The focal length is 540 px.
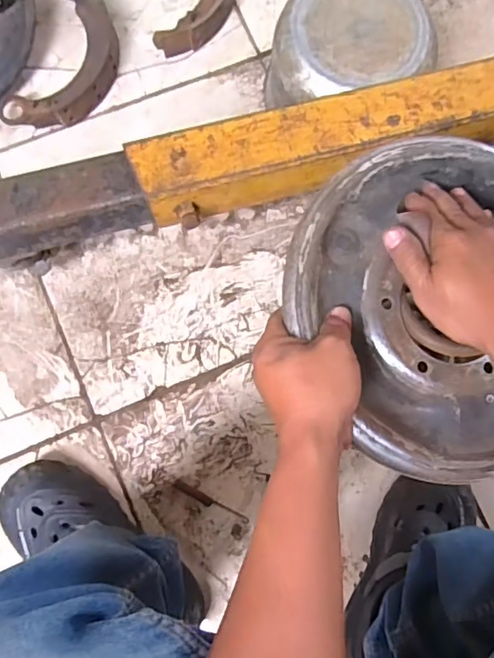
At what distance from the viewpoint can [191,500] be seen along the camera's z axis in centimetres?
68.0

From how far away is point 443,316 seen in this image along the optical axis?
374 mm

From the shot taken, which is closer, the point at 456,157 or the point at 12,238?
the point at 456,157

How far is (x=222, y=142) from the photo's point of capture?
2.012ft

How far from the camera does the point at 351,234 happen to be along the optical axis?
0.439 meters

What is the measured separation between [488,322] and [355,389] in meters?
0.097

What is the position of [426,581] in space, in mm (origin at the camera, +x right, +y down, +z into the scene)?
(171, 242, 485)

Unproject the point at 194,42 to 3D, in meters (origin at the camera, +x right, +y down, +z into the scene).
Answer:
(-0.070, -0.397, 0.816)

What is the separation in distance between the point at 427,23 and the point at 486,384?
49.6cm

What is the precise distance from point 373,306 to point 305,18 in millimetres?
450

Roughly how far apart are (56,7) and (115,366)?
524mm

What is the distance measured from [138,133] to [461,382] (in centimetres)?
58.9

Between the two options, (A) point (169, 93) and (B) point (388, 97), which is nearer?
(B) point (388, 97)

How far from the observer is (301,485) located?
1.027 ft

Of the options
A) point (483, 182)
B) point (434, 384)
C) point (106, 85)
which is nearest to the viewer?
point (434, 384)

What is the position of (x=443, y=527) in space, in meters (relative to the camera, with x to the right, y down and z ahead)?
(0.230, 0.233, 0.602)

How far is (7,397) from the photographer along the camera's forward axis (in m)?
0.726

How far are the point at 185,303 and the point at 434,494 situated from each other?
15.88 inches

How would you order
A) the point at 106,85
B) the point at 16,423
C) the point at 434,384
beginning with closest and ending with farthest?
1. the point at 434,384
2. the point at 16,423
3. the point at 106,85

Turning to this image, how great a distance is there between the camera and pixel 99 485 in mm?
676

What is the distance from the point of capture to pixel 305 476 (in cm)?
31.6

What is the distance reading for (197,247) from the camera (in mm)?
764

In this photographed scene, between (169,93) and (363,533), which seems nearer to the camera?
(363,533)
